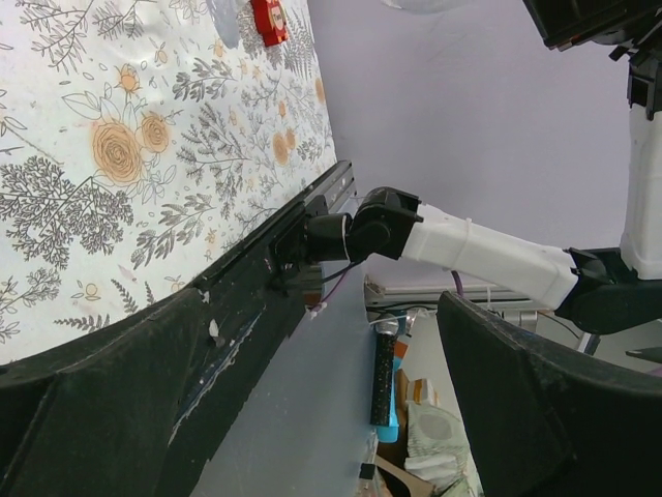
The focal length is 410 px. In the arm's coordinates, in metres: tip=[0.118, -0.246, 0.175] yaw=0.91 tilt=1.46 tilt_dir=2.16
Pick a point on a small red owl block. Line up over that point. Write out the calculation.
Small red owl block: at (270, 20)
Going straight down, the gripper lands at: (17, 322)
Gap right in the picture ~ 0.163 m
Gap up in the picture ~ 0.371 m
Picture right, in the arm's axes = (cos(yaw), sin(yaw)) = (cos(0.91), sin(0.91)) = (0.614, 0.790)
Picture up, in the arm's axes = (-sin(yaw), cos(yaw)) = (-0.790, 0.614)
Move = gap right * picture right + gap up * picture up = 0.163 * (0.614, 0.790) + 0.371 * (-0.790, 0.614) = (-0.193, 0.357) m
New position = tip + move = (0.118, -0.246) + (-0.193, 0.357) = (-0.075, 0.111) m
Distance to move = sqrt((-0.193)**2 + 0.357**2) = 0.406 m
Lined up to begin with (within 0.02 m)? 0.406 >= 0.02, so no
